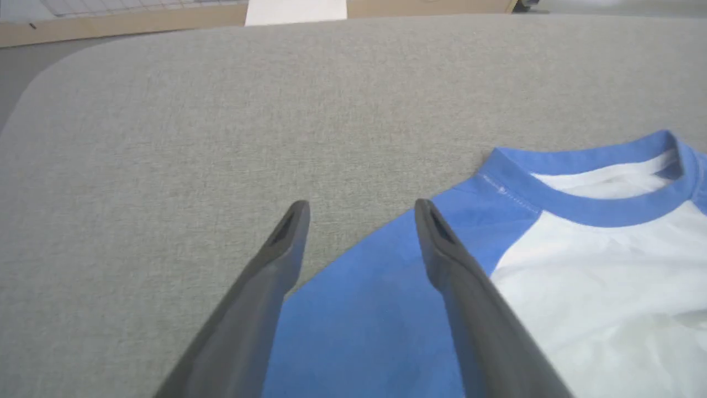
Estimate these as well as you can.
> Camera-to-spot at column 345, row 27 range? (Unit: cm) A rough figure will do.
About 27 cm
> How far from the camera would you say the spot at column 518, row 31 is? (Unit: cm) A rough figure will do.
About 27 cm
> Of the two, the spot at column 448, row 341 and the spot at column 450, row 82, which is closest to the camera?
The spot at column 448, row 341
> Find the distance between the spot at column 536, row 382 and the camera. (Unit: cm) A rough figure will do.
About 5 cm
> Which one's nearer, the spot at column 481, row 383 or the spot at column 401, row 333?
The spot at column 481, row 383
